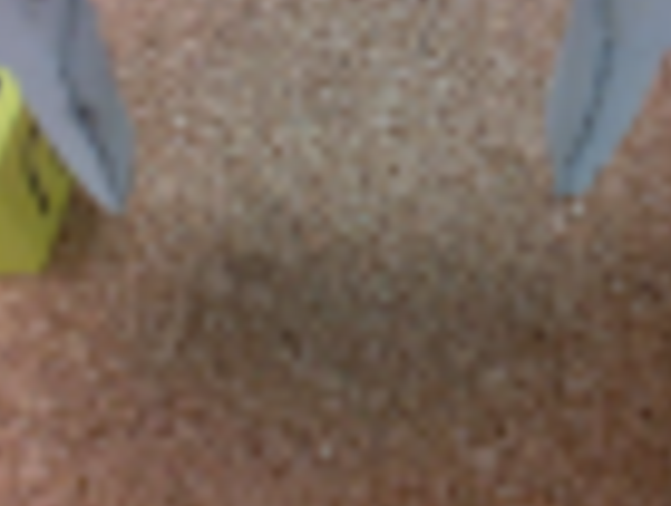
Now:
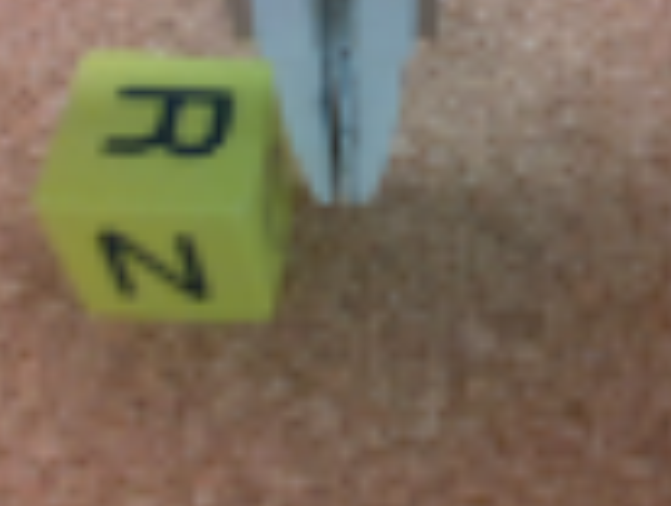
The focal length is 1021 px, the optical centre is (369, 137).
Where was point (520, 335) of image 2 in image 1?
[255, 277]
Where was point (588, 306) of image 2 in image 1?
[316, 251]
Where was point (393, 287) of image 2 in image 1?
[155, 240]
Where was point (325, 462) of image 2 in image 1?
[77, 383]
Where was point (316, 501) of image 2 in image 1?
[65, 414]
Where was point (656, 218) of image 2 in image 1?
[385, 178]
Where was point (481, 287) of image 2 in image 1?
[229, 238]
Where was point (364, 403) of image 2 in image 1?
[116, 335]
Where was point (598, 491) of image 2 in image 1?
[298, 397]
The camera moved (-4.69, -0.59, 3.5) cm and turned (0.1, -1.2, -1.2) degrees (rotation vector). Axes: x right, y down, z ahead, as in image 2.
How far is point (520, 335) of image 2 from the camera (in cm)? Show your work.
Same point in image 1: (255, 277)
Lens distortion: small
With the camera's turn undone = (255, 277) rotated by (-0.1, 1.2, 1.2) degrees = (274, 276)
Disparity in x = 274 − 520 = -246 px
Pixels from centre = 274 − 369 = -95 px
Depth = (focal length × move right − pixels from centre × move ahead) / disparity = (1021 × (-4.69) − (-95) × 3.5) / (-246) = (-4788.49 − (-332.5)) / (-246) = -4455.99 / (-246) = 18.1 cm
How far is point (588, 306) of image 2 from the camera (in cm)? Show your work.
Same point in image 1: (316, 251)
Lens distortion: small
With the camera's turn undone = (316, 251) rotated by (-0.1, 1.2, 1.2) degrees = (335, 252)
Disparity in x = 335 − 588 = -253 px
Pixels from centre = 335 − 369 = -34 px
Depth = (focal length × move right − pixels from centre × move ahead) / disparity = (1021 × (-4.69) − (-34) × 3.5) / (-253) = (-4788.49 − (-119)) / (-253) = -4669.49 / (-253) = 18.5 cm
